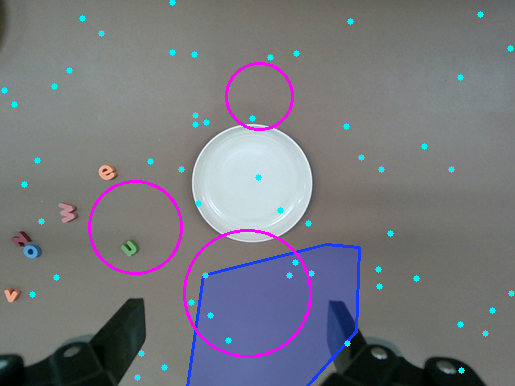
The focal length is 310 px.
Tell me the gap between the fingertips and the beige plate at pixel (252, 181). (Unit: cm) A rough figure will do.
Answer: 38
